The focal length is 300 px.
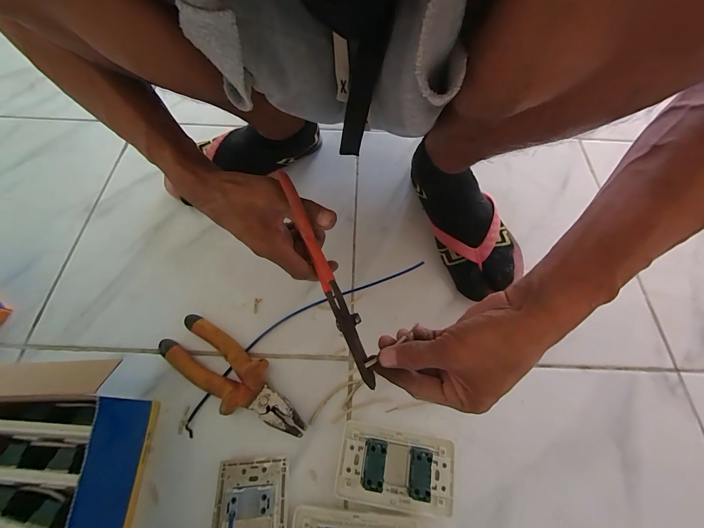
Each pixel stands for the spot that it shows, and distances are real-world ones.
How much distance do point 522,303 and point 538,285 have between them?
0.02 meters

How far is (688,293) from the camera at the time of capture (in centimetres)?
40.6

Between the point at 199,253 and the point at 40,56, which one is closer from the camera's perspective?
the point at 40,56

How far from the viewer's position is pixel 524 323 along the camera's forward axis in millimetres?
216

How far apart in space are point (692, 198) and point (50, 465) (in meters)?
0.54

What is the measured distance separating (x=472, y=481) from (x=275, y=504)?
203 millimetres

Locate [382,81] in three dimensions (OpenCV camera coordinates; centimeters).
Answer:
(3.0, -17.9, 29.7)

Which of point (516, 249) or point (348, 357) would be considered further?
point (516, 249)

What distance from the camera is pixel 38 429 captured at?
0.28 meters

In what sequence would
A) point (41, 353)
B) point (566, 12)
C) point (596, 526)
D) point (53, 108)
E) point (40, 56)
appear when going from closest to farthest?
point (566, 12)
point (40, 56)
point (596, 526)
point (41, 353)
point (53, 108)

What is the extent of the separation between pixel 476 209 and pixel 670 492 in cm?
37.0

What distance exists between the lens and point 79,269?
1.345 ft

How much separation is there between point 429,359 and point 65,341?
1.404 feet

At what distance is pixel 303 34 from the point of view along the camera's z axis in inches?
9.78

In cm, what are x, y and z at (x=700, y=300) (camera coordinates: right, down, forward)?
(46.3, 4.9, 40.3)

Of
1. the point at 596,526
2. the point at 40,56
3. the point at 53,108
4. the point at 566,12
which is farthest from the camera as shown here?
the point at 53,108

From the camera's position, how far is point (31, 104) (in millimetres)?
561

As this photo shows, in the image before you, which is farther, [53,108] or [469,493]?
[53,108]

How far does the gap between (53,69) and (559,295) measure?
1.411ft

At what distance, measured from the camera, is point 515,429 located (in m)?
0.34

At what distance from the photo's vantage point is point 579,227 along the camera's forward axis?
237 mm

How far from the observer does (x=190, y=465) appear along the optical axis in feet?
1.03

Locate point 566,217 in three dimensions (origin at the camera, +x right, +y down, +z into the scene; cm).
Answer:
(34.6, -7.6, 48.9)
